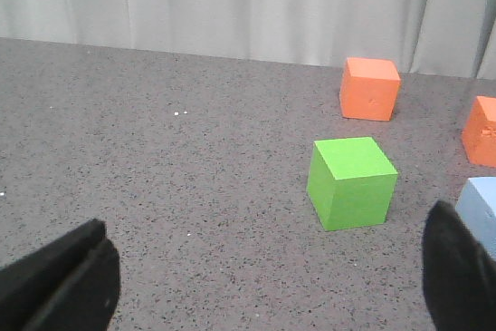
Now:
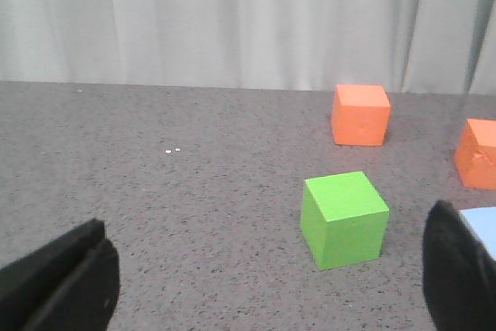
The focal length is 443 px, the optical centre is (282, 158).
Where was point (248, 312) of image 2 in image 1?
[254, 263]
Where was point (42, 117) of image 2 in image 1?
[50, 74]
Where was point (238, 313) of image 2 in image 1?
[244, 263]
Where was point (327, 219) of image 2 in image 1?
[336, 178]
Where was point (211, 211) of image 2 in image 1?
[218, 171]
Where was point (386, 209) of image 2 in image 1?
[394, 172]
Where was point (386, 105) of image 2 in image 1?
[396, 79]
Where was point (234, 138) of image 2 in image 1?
[243, 105]
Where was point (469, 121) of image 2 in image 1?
[478, 97]
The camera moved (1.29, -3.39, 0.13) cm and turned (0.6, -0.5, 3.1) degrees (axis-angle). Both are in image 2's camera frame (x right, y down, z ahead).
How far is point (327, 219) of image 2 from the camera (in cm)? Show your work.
In image 1: (336, 178)
Lens distortion: small
With the camera's turn undone = (336, 178) rotated by (-0.6, 0.5, -3.1) degrees = (341, 180)
Disparity in y = 180 - 219 = -39 px
Pixels from centre = 180 - 158 = 22 px
Depth = (focal length · move down - pixels from centre · move ahead) / disparity = (443 · (-3.39) - 22 · 0.13) / (-39) = (-1501.77 - 2.86) / (-39) = -1504.63 / (-39) = 38.6 cm
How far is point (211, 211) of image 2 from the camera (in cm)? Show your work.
In image 1: (218, 171)
Lens distortion: small
With the camera's turn undone = (218, 171) rotated by (-0.6, 0.5, -3.1) degrees = (223, 179)
Disparity in y = 179 - 211 = -32 px
Pixels from centre = 179 - 158 = 21 px
Depth = (focal length · move down - pixels from centre · move ahead) / disparity = (443 · (-3.39) - 21 · 0.13) / (-32) = (-1501.77 - 2.73) / (-32) = -1504.5 / (-32) = 47.0 cm
